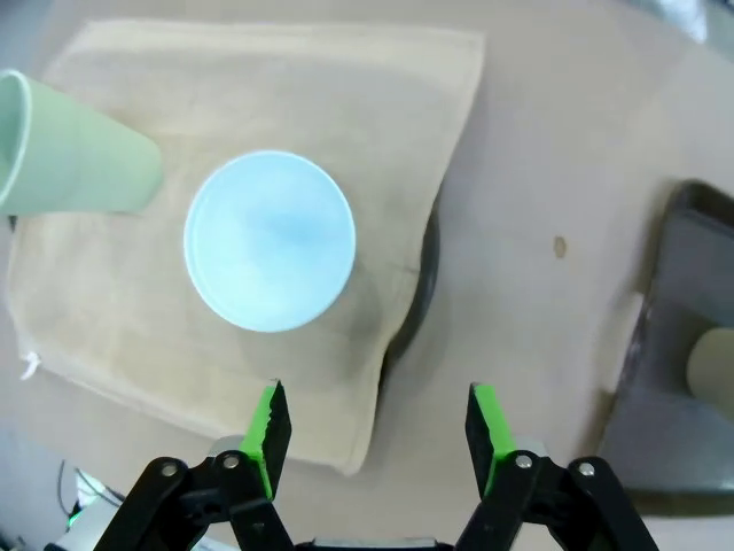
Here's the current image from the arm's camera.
| depth reading for the surface at (51, 340) | 0.321 metres |
| the blue bowl at (268, 241) distance from the mat at (286, 82) | 0.131 metres |
| the blue bowl at (268, 241) z-depth | 0.255 metres |
